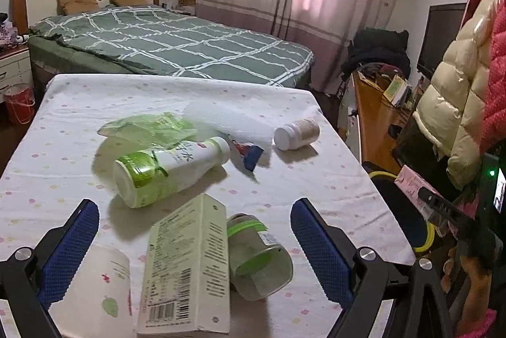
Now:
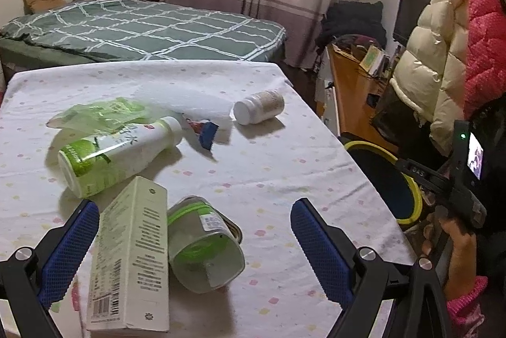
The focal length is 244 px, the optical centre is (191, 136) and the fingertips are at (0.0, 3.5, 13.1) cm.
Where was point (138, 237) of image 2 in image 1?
[206, 249]
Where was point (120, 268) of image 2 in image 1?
[190, 277]
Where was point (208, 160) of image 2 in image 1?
[250, 181]
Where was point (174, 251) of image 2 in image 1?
[235, 262]
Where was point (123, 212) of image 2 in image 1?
[188, 226]
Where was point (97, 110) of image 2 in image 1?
[153, 125]
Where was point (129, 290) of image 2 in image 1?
[200, 296]
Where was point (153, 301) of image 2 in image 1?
[218, 306]
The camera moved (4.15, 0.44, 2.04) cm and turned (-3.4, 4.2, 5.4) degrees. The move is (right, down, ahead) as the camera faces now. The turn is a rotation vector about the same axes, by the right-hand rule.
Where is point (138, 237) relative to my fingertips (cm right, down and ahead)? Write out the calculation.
Same point in image 1: (206, 249)
Lens distortion: too large to triangulate
Estimated depth ≈ 15.0 cm
Right of the camera ≈ -3.5 cm
Down from the camera ≈ 6.7 cm
Offset = (right, down, depth) - fingertips = (-3.5, 6.7, 15.0) - (0.0, 3.5, 13.1) = (-3.5, 3.2, 1.9) cm
If I closed now, would that point be between the fingertips? no
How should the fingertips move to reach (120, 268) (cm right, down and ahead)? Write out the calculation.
Same point in image 1: (190, 277)
Lens distortion: too large to triangulate
Estimated depth ≈ 13.2 cm
Right of the camera ≈ -4.4 cm
Down from the camera ≈ 8.3 cm
Offset = (right, down, depth) - fingertips = (-4.4, 8.3, 13.2) - (0.0, 3.5, 13.1) = (-4.4, 4.8, 0.1) cm
If I closed now, would that point be between the fingertips? no
